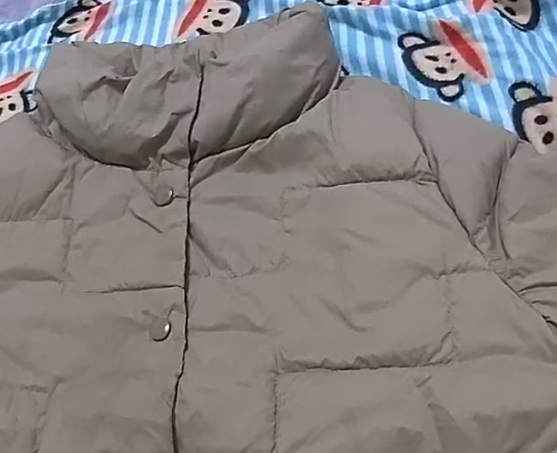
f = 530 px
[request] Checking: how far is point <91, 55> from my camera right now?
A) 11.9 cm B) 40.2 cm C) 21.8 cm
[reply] B) 40.2 cm
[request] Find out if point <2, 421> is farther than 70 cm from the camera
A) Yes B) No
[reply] B) No
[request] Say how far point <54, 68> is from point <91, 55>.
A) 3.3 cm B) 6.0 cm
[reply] A) 3.3 cm
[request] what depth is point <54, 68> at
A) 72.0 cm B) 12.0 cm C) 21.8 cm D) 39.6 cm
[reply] D) 39.6 cm
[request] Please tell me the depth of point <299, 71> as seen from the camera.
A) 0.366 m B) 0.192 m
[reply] A) 0.366 m
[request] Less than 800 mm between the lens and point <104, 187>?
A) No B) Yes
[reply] B) Yes
